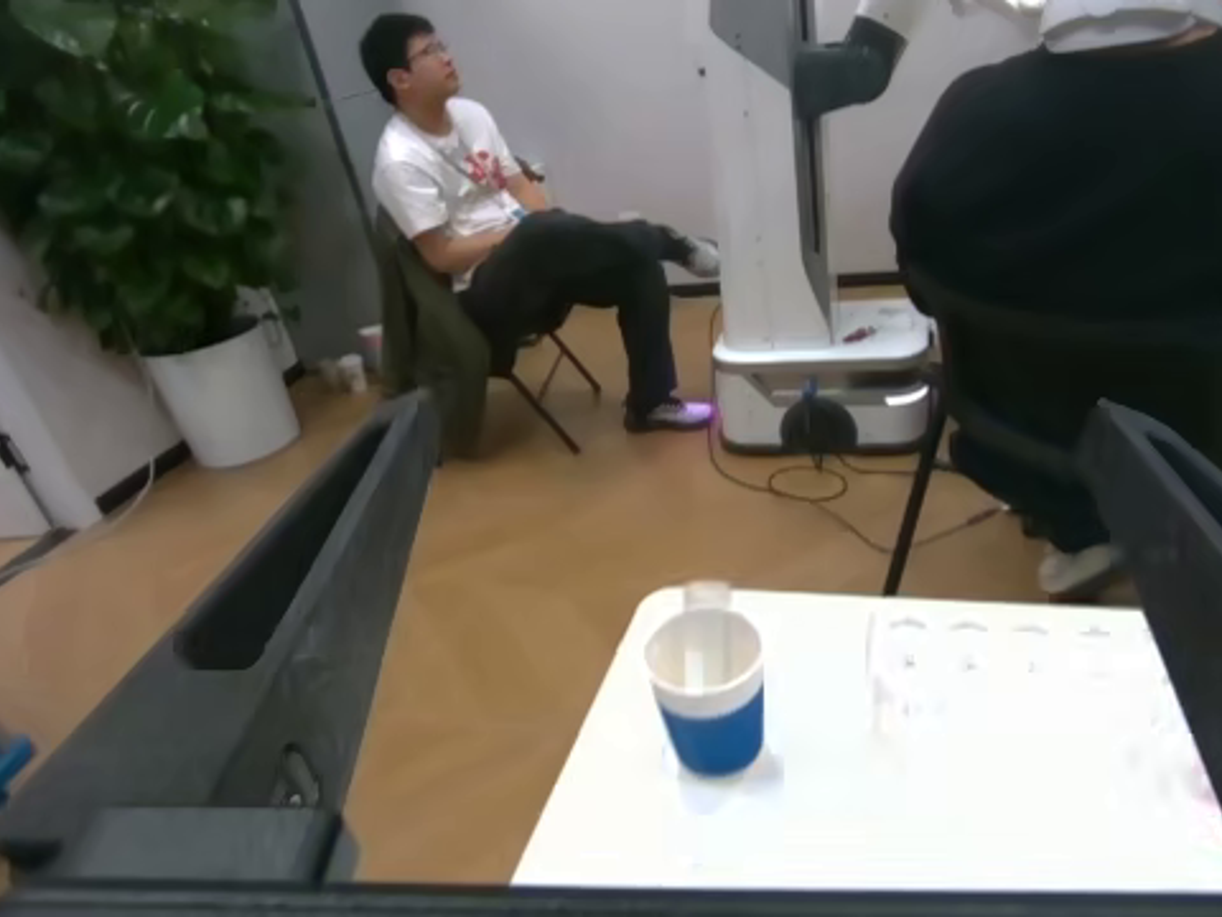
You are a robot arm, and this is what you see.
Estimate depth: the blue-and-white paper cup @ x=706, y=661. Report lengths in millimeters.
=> 525 mm
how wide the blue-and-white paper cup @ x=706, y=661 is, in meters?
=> 0.064 m
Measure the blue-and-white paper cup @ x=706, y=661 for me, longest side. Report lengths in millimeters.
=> 101 mm
